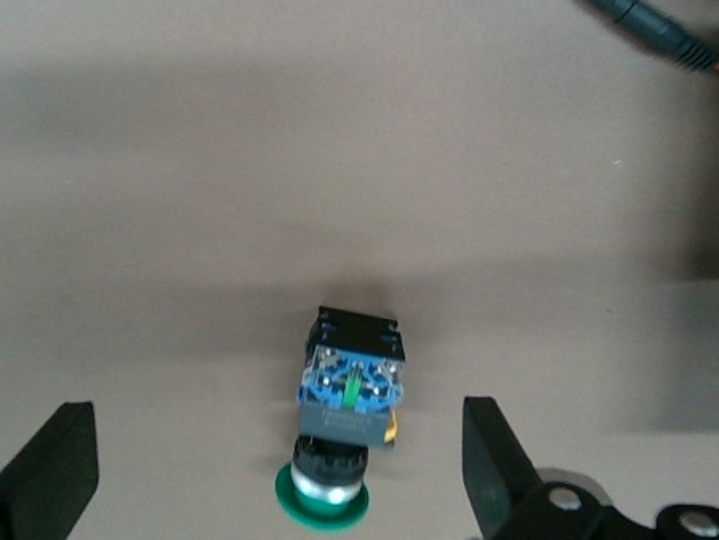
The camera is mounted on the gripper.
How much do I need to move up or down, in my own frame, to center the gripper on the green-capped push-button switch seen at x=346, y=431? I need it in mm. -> down 35
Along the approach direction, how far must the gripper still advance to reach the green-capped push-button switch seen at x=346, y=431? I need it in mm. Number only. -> 58
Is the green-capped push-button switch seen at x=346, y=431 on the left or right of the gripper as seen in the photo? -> right
